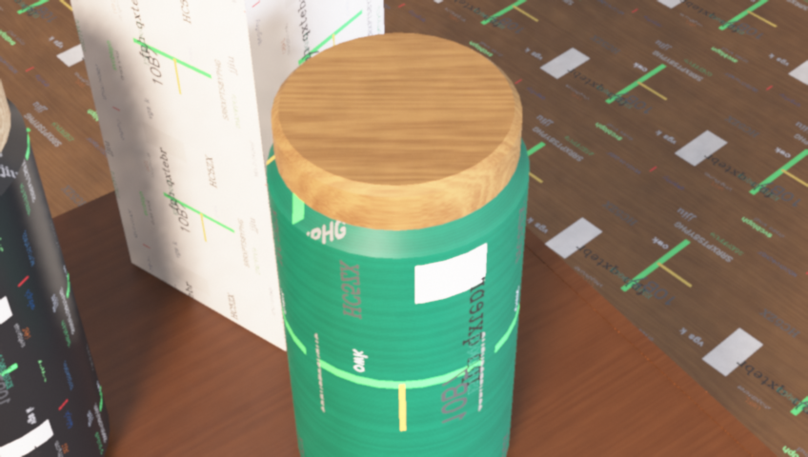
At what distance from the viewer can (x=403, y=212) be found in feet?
1.029

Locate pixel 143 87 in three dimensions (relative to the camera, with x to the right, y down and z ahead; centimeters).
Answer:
(-8.2, -4.4, 41.2)

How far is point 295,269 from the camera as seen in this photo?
34.2 cm

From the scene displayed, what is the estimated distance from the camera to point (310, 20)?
386 millimetres

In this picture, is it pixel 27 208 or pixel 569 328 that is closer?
pixel 27 208

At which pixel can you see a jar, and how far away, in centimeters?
(399, 247), 32.1 centimeters

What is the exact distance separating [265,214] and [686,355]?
0.718 meters

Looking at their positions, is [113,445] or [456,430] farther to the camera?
[113,445]

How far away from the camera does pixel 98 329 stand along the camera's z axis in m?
0.470

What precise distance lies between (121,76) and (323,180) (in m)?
0.130

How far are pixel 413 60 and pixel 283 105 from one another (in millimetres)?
37

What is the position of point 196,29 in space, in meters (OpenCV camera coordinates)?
(-0.059, -0.057, 0.376)

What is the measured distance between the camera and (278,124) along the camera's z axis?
326 mm

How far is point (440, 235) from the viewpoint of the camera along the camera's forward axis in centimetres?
32.2

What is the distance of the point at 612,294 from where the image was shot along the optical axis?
1.117 meters

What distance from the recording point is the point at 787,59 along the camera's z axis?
4.397 ft

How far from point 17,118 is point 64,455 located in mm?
111

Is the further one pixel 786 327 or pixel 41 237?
pixel 786 327
